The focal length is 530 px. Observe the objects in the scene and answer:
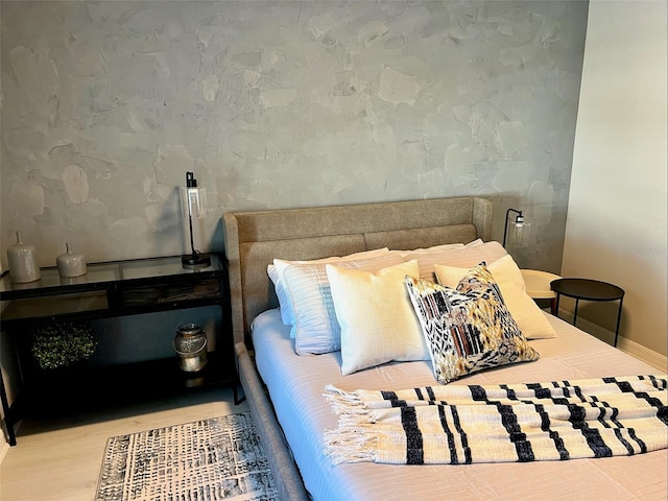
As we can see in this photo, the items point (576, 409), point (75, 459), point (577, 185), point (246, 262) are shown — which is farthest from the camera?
point (577, 185)

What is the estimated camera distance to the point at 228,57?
2748mm

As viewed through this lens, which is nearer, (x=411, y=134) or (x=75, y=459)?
(x=75, y=459)

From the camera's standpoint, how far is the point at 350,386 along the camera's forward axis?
2.08m

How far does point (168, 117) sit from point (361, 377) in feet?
5.40

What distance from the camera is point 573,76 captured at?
3480mm

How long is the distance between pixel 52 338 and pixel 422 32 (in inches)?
102

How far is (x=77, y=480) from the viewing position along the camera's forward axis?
2.26m

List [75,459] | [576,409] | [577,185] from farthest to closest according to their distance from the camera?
[577,185] → [75,459] → [576,409]

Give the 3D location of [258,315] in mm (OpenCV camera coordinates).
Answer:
(-415, 358, 2893)

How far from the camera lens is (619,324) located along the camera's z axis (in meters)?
3.37

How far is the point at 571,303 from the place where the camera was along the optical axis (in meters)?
3.85

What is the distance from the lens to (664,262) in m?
3.12

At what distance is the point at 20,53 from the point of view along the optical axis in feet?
8.02

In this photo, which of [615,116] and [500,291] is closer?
[500,291]

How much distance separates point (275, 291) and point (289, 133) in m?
0.89

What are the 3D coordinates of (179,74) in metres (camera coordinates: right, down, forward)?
(-0.79, -0.90, 2.69)

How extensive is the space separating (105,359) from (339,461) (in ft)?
5.88

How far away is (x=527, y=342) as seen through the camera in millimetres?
2330

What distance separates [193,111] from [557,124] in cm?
237

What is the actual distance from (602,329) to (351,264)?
6.67 feet

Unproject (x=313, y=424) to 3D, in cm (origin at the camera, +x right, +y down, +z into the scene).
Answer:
(-7, 61, 186)

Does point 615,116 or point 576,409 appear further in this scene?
point 615,116
